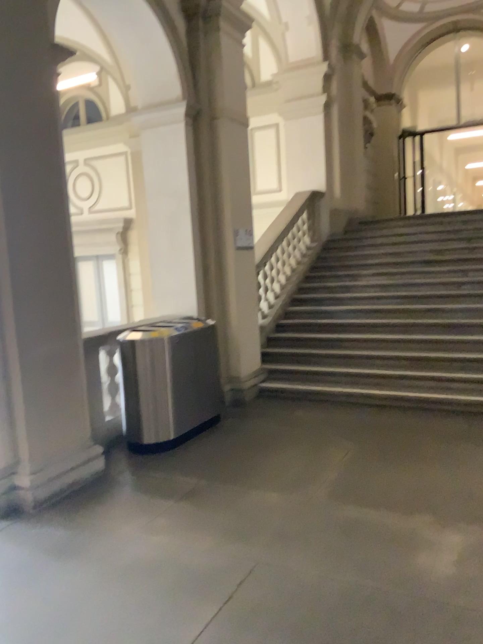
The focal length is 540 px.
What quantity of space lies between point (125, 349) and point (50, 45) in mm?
2335

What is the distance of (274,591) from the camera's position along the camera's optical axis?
2.50 m

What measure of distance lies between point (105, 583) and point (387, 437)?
2.62m

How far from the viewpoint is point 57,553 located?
9.79 feet

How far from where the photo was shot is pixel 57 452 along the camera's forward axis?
3.88 meters

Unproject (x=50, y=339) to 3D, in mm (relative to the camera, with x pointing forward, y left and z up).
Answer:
(3801, 1347, -175)

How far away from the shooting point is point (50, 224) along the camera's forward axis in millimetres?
3824

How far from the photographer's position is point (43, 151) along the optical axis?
375 centimetres

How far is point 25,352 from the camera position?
11.8 feet

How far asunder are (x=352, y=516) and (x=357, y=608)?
90 cm

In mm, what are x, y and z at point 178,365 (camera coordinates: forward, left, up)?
(4656, 536, -432)

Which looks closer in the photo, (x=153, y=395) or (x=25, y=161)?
(x=25, y=161)

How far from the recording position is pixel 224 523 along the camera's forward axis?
10.6 feet

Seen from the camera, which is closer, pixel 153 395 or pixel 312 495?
pixel 312 495

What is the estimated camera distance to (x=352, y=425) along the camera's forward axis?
4.78 metres

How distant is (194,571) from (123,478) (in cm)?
141

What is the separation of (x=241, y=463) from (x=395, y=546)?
1520 millimetres

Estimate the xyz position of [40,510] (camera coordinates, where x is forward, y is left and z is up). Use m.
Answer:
(3.52, 1.31, -1.28)

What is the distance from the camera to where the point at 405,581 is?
8.30ft

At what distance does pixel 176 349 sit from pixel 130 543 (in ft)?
6.06
